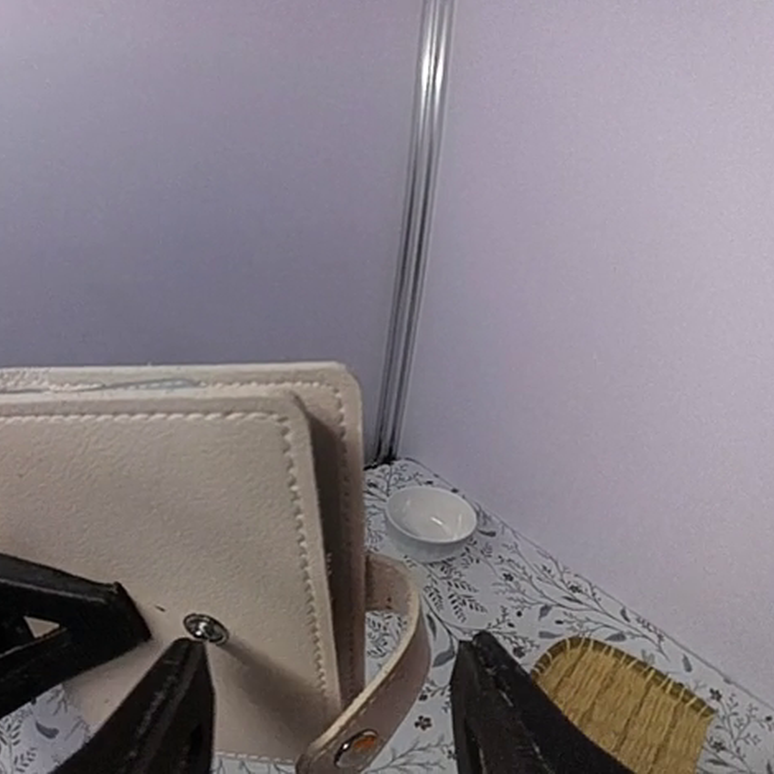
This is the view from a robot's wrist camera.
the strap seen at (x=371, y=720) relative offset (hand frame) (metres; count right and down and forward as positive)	[0.007, 0.010, -0.007]
